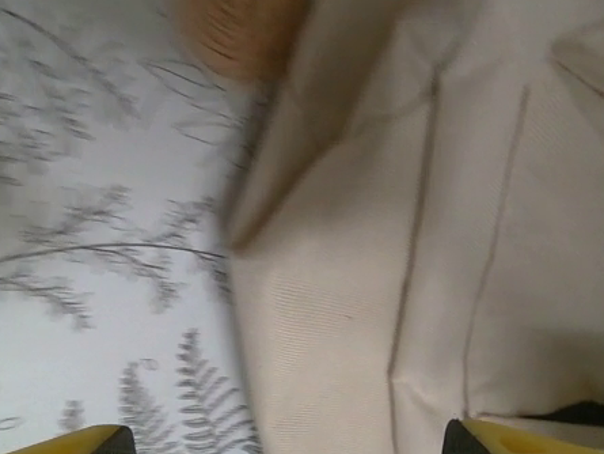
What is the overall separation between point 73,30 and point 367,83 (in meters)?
0.075

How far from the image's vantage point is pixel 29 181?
11.3 centimetres

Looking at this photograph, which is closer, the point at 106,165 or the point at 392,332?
the point at 106,165

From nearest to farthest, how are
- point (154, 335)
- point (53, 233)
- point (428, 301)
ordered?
point (53, 233)
point (154, 335)
point (428, 301)

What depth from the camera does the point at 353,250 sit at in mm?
157

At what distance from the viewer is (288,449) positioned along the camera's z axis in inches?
7.07

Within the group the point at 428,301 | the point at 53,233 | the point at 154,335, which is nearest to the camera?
the point at 53,233

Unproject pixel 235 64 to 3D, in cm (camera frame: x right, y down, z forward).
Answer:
(-1.7, -4.2, 13.9)

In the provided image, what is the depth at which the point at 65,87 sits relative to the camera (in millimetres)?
112

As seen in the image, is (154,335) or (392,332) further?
(392,332)

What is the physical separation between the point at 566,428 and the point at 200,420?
16.7 cm

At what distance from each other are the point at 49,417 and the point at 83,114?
3.06 inches

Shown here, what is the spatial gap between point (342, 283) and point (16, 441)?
98mm

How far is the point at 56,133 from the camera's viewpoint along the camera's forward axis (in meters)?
0.114

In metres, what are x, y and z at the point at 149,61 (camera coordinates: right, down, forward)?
(-0.035, -0.038, 0.123)

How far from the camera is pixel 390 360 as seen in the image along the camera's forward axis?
19.0 centimetres

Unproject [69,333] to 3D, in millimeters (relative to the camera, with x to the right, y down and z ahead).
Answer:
(-58, 27, 129)

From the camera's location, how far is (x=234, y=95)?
142 mm

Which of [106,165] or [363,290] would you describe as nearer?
[106,165]

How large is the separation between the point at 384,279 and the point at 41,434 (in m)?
0.108

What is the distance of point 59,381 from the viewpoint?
13.1cm

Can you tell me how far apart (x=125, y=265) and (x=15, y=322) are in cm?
2.9

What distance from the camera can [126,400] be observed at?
0.480ft
